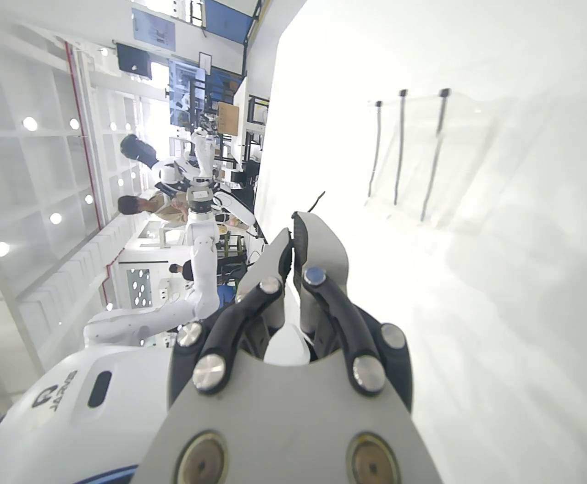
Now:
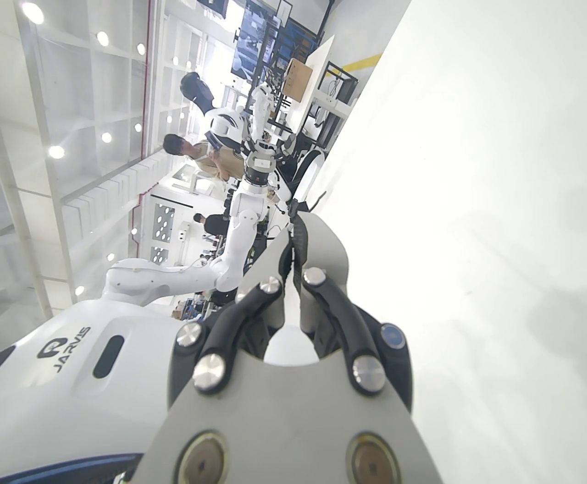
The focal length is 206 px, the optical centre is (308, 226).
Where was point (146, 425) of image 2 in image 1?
[146, 434]
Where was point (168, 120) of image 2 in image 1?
[119, 183]
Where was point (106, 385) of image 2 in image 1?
[102, 411]
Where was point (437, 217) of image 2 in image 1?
[317, 191]
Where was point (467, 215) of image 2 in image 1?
[326, 183]
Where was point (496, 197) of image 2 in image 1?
[333, 167]
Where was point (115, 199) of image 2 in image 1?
[79, 278]
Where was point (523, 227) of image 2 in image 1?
[343, 180]
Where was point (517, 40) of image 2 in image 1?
[322, 71]
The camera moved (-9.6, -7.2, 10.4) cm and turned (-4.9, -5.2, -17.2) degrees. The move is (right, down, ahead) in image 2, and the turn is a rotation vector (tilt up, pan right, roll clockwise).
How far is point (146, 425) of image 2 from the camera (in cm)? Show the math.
In image 1: (146, 434)
Lens distortion: small
With the camera's turn undone = (146, 434) rotated by (4.9, 5.2, 17.2) degrees = (140, 343)
Shift in y = 343 - 425 = -82 px
Pixels from centre = 343 - 226 = 117 px
Depth = (focal length · move down - pixels from centre · move ahead) / shift = (206 · (-7.2) - 117 · 10.4) / (-82) = (-1483.2 - 1216.8) / (-82) = -2700 / (-82) = 32.9 cm
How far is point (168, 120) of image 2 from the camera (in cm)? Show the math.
In image 1: (119, 183)
Lens distortion: small
With the camera's turn undone = (119, 183) rotated by (4.9, 5.2, 17.2) degrees = (168, 119)
Shift in y = 119 - 120 = -1 px, too small to triangulate
Depth by eye ≈ 473.1 cm
